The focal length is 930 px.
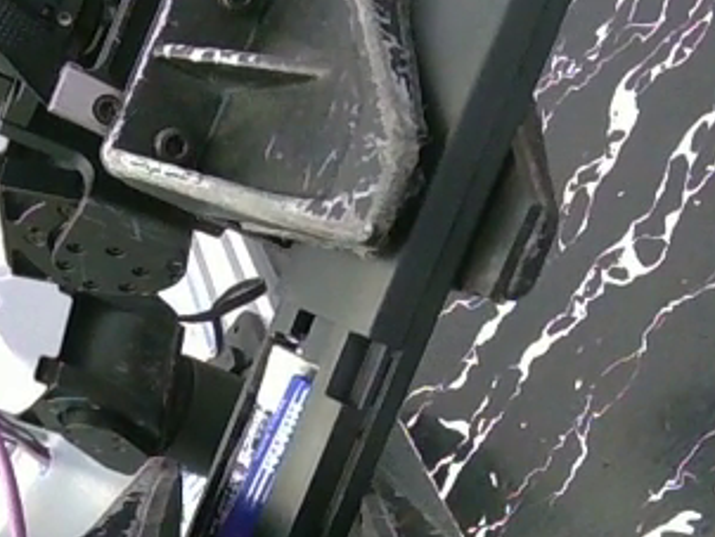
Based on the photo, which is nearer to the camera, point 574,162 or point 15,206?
point 15,206

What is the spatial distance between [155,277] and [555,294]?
0.596 ft

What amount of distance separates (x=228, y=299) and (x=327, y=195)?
18.27 inches

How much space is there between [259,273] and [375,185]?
529 millimetres

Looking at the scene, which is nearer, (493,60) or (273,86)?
(493,60)

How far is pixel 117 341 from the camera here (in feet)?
1.466

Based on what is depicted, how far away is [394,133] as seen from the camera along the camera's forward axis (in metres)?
0.114

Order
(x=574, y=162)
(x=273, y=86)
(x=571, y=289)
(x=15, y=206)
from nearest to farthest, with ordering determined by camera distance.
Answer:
1. (x=273, y=86)
2. (x=15, y=206)
3. (x=571, y=289)
4. (x=574, y=162)

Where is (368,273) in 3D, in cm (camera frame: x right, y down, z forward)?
(0.1, 0.1, 12.2)

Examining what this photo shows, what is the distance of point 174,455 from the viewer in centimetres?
48.4

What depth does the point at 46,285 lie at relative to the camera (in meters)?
0.434

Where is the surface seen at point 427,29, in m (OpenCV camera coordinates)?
(0.009, -0.032, 0.131)

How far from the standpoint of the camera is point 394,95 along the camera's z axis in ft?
0.388

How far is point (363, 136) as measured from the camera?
11.9 cm

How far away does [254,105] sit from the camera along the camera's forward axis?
0.525 feet

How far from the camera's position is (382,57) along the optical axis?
12.3 centimetres

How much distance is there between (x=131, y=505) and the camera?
115 mm

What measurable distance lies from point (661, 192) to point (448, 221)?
0.297 meters

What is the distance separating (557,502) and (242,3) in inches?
10.07

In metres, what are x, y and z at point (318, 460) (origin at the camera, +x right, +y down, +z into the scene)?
(-0.005, 0.025, 0.119)

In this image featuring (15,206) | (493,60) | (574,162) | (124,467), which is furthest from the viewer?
(124,467)

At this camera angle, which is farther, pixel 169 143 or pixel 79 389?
pixel 79 389

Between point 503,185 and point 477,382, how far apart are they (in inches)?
12.34
